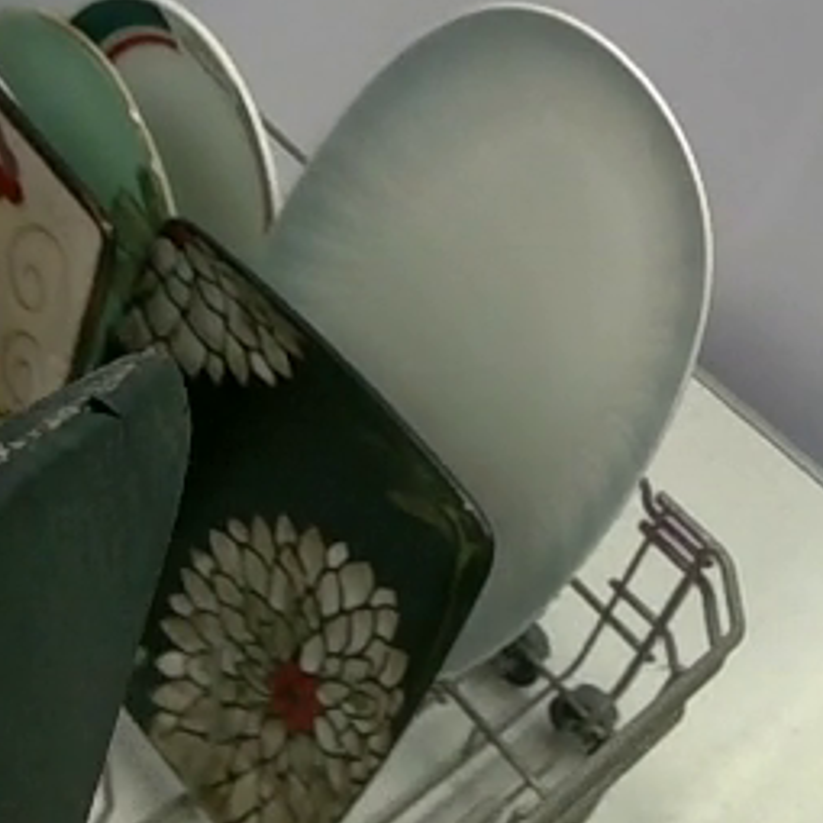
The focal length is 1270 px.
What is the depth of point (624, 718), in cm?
62.6
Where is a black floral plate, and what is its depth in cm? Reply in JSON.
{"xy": [327, 556], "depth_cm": 46.9}
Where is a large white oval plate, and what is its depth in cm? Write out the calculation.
Position in the image: (492, 233)
Edge pixels: (400, 52), (616, 514)
Size in pixels = √((616 - 400)² + (514 - 52)²) = 510 px
True size ≈ 19.5 cm
Depth = focal length × true size / size in pixels = 1270 × 19.5 / 510 = 48.6 cm
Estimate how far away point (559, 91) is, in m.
0.46
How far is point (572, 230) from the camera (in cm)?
47.6
